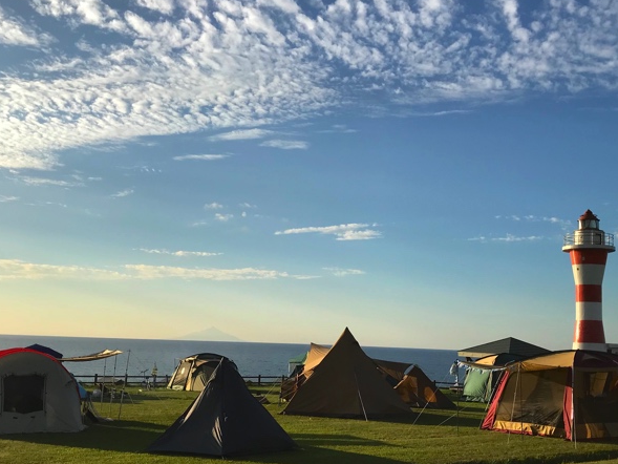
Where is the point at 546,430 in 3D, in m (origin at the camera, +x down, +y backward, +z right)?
(4.72, -16.25, 5.62)

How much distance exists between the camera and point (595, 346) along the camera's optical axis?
25373 millimetres

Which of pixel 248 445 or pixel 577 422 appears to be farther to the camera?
pixel 577 422

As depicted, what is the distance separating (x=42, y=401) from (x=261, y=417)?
6.22 meters

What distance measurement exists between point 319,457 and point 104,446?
4603 mm

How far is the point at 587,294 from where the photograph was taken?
86.1ft

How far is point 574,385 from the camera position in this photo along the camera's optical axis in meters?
15.9

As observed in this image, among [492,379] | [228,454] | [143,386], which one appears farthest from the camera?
[143,386]

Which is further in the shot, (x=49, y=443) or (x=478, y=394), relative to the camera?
(x=478, y=394)

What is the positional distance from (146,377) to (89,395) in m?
20.5

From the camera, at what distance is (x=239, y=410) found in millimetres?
13898

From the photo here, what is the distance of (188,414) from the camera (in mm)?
13966

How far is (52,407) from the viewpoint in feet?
55.5

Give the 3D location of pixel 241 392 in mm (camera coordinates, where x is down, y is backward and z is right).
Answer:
(3299, -14307, -1374)

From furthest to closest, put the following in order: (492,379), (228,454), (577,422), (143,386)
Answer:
(143,386) → (492,379) → (577,422) → (228,454)

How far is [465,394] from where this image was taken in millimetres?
31112

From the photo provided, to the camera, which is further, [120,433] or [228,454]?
[120,433]

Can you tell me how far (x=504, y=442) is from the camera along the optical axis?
1504 centimetres

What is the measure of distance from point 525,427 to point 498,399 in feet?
3.87

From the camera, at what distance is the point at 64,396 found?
17.2 meters

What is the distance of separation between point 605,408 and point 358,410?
7427 mm

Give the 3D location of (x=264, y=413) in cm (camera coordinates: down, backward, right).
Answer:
(373, -1428, -90)

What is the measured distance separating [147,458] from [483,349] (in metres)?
20.7
